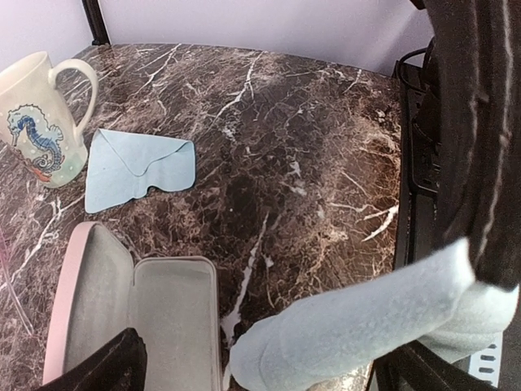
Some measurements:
<question>What's the approach distance from the fingertips to the seahorse mug at (38, 126) in millimeters? Roughly is fine.</question>
<answer>157</answer>
<question>Could you work out the full three-part move from my fingertips to the light blue cloth at (129, 163) in millimeters? Roughly is fine.</question>
<answer>left: 142, up: 3 and forward: 216</answer>
<question>What direction, left or right, puts the gripper in line with the seahorse mug at (38, 126)?</question>
<answer>left</answer>
<question>From the wrist camera's point of view, how high or low is the seahorse mug at (38, 126) relative to the gripper's aim in millimeters? Roughly is fine.</question>
<answer>up: 63</answer>
